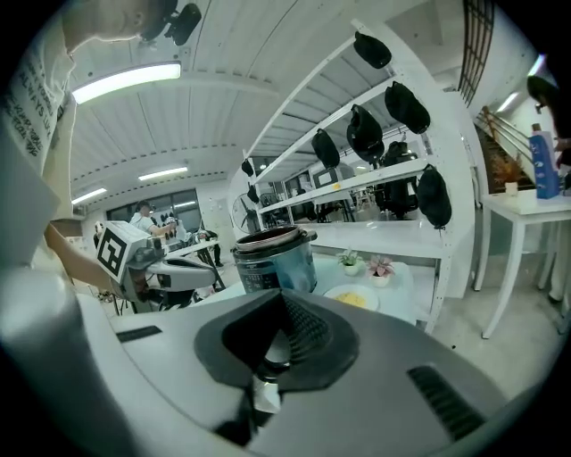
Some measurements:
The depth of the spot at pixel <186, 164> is 124.9 in.
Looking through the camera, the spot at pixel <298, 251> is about 14.2 in away.
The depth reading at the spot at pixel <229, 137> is 108.5 in.
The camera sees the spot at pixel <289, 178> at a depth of 83.1 in.
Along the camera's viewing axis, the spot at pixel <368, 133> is 20.3 in out.
